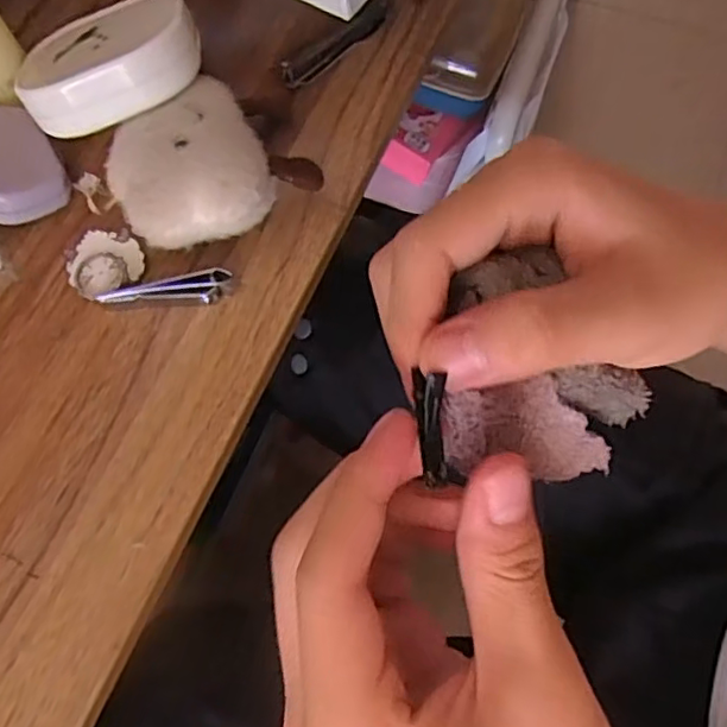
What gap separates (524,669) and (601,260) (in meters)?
0.105

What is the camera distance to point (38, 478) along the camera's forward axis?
0.289 meters

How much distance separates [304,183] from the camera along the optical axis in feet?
1.006

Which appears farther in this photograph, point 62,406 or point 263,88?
point 263,88

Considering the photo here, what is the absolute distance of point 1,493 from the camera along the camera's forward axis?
28.6 centimetres

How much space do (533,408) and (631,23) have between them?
1.367m

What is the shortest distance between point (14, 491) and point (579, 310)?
0.759 feet

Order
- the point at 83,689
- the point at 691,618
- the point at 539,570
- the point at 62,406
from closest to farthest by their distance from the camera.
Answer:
the point at 539,570, the point at 83,689, the point at 62,406, the point at 691,618

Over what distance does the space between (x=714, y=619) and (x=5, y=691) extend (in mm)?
358

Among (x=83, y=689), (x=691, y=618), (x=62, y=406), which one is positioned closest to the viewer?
(x=83, y=689)

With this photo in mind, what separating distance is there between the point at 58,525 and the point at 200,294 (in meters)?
0.106

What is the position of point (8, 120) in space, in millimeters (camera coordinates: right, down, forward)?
(-157, -108, 316)

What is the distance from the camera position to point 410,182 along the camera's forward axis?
49.9 centimetres

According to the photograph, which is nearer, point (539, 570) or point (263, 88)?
point (539, 570)

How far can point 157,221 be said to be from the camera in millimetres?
285

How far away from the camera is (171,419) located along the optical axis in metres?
0.292

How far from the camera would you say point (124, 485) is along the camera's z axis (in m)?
0.284

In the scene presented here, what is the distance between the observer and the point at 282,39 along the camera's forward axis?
0.363m

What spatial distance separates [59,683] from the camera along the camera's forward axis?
26.1cm

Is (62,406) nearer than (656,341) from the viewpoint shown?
No

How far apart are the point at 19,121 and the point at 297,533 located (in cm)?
24.3

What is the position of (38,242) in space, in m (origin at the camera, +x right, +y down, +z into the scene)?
(-0.148, -0.056, 0.328)

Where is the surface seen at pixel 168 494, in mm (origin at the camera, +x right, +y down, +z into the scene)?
(-76, 51, 279)
